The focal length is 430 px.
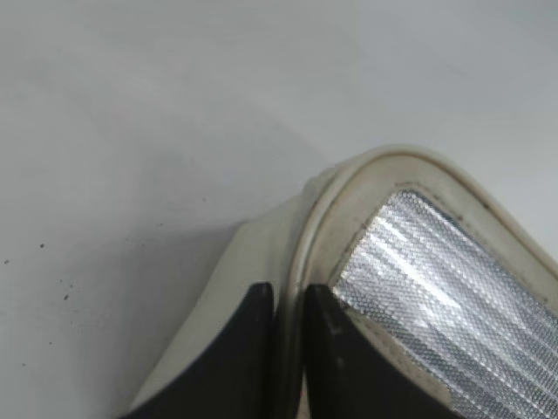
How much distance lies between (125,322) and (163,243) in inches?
2.01

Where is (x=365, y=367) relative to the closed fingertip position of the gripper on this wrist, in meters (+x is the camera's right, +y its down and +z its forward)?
(0.013, -0.005, -0.043)

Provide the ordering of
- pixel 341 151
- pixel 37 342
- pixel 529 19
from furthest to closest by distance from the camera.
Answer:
pixel 529 19 > pixel 341 151 > pixel 37 342

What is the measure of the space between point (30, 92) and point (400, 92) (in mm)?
256

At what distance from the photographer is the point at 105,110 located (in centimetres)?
28.1

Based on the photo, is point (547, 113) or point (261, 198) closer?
point (261, 198)

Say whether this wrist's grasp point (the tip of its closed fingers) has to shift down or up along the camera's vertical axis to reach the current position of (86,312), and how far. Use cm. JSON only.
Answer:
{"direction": "down", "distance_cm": 3.5}

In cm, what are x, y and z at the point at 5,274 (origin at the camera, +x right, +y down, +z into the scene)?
(-16.0, 4.7, 25.3)

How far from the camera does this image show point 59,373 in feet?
0.816

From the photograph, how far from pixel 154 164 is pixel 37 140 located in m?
0.072

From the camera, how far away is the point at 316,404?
0.094m

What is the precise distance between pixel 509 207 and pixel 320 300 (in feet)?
0.905

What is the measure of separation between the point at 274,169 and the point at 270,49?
0.295ft

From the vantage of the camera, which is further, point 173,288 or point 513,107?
point 513,107

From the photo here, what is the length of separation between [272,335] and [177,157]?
202mm

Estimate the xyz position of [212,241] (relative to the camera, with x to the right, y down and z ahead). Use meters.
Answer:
(-0.044, 0.030, 0.278)

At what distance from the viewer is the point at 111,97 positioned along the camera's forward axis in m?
0.284

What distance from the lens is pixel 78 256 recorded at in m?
0.262

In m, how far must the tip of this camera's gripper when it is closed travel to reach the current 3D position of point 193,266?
0.164

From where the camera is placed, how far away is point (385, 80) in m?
0.327

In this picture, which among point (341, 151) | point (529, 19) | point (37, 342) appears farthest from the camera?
point (529, 19)

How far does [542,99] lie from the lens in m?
0.351

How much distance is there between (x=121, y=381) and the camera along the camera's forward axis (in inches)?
9.99

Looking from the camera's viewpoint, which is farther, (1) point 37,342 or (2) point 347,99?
(2) point 347,99

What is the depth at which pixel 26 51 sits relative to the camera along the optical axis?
28.0cm

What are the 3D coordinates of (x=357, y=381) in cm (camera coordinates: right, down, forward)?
(1.3, 3.1, 7.2)

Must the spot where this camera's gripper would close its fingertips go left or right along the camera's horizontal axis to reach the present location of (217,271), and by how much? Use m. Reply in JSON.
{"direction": "left", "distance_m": 0.042}
